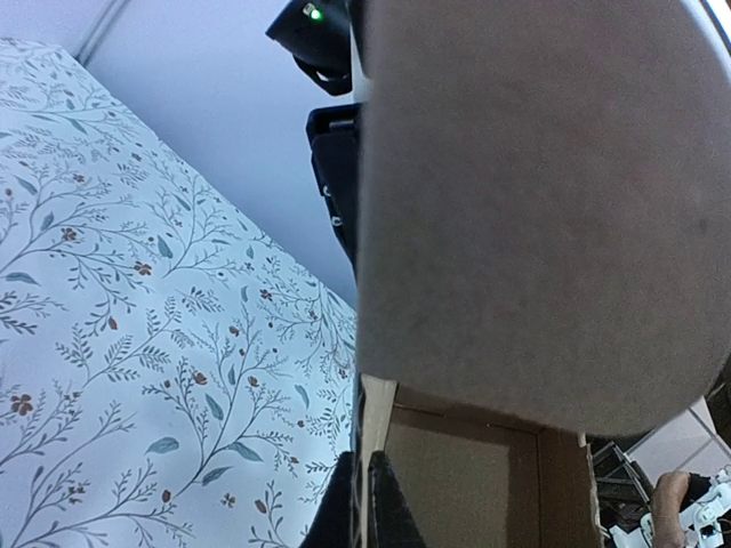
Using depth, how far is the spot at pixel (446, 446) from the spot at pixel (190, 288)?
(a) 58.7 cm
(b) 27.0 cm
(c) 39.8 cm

b

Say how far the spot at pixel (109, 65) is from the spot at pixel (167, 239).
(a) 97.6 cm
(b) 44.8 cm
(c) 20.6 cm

b

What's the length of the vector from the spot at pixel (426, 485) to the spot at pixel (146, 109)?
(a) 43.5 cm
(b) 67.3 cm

b

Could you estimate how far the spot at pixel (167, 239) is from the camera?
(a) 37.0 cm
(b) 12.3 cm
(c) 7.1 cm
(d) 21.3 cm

a

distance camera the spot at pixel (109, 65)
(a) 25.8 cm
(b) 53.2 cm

b

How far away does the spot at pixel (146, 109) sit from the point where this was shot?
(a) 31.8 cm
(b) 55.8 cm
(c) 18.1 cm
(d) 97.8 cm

b

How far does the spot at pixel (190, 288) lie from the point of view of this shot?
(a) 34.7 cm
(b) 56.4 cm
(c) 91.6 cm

a

